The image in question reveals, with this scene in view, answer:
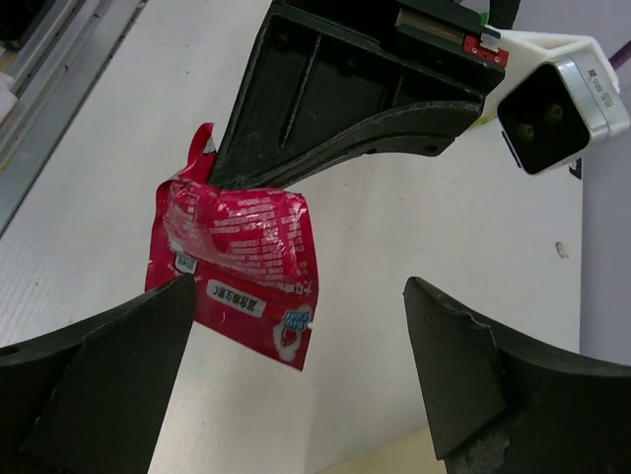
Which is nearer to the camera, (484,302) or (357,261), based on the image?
(357,261)

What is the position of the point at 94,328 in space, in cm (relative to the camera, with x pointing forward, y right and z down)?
(9.1, -5.3, 2.0)

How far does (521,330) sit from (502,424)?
51.4cm

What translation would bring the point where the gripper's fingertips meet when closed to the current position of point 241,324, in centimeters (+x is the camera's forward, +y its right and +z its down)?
(1.4, -2.5, 1.8)

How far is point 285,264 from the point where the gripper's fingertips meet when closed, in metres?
0.01

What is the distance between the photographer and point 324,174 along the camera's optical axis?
437 millimetres

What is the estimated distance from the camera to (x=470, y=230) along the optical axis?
0.52m

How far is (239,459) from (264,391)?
5.9 cm

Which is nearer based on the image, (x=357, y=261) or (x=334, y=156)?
(x=334, y=156)

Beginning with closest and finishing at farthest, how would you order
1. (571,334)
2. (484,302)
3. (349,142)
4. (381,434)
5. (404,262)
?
(349,142) → (381,434) → (404,262) → (484,302) → (571,334)

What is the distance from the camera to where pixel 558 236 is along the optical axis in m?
0.60

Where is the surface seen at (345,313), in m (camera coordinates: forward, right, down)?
(0.410, 0.031, 0.075)

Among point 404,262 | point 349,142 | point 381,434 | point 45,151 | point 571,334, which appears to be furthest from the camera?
point 571,334

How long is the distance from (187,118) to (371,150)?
256 millimetres

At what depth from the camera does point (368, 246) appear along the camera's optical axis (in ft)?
1.45

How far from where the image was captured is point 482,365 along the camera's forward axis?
8.3cm

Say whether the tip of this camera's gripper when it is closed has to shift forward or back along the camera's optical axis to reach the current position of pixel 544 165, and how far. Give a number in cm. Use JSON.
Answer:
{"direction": "forward", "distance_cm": 3.4}

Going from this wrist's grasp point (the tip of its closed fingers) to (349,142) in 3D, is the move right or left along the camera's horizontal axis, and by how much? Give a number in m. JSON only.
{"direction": "right", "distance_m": 0.021}

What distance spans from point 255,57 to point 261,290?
0.10m

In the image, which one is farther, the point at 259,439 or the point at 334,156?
the point at 259,439

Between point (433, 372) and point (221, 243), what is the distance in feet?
0.28

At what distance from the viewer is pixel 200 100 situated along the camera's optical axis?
0.39 meters

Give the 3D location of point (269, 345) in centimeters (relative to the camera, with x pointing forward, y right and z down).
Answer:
(15.8, -1.9, 4.2)

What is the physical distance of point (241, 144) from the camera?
0.525 ft

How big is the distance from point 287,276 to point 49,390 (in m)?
0.09

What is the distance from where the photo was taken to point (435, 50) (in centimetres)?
15.4

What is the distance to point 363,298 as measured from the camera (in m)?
0.42
